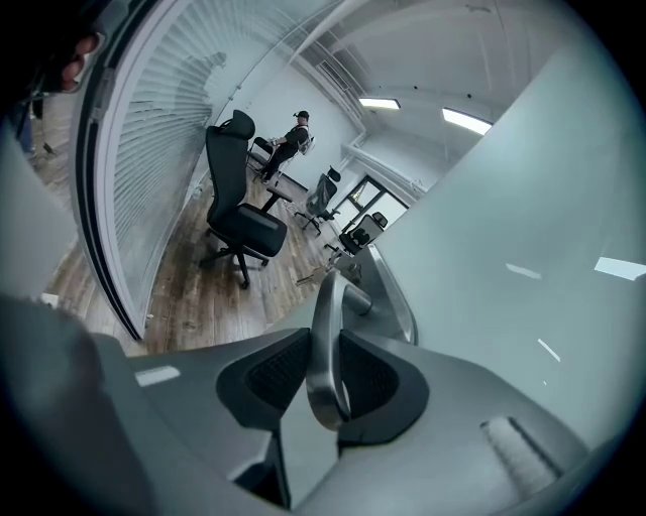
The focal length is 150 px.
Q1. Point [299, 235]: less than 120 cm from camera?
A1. No.

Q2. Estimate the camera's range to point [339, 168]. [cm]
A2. From the viewpoint of this photo, point [339, 168] is 385.6 cm away.

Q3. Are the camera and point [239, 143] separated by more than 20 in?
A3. Yes.

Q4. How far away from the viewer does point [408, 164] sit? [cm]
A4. Point [408, 164] is at a depth of 270.4 cm.

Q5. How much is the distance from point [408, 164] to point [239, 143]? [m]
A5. Point [239, 143] lies at a distance from point [408, 164] of about 3.191 m.

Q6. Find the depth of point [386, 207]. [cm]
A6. The camera sees point [386, 207] at a depth of 326.2 cm.

